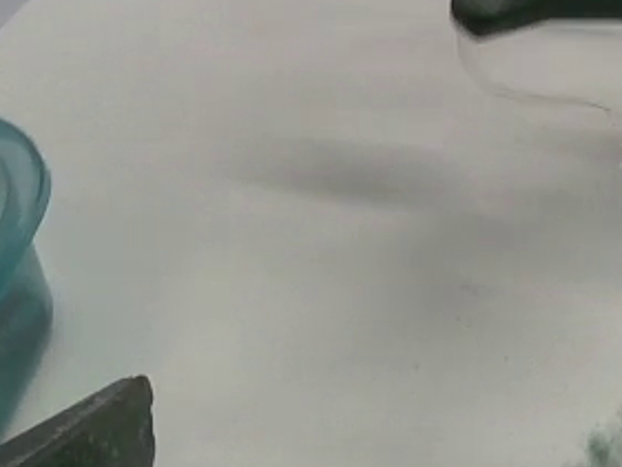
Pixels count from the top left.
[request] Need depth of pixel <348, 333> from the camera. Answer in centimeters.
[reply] 39.8
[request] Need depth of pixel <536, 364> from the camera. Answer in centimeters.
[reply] 36.5
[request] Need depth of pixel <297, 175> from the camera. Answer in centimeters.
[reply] 48.2
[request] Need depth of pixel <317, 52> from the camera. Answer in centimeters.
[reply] 56.2
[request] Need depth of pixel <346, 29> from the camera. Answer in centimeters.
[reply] 57.3
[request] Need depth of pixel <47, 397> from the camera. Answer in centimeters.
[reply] 40.6
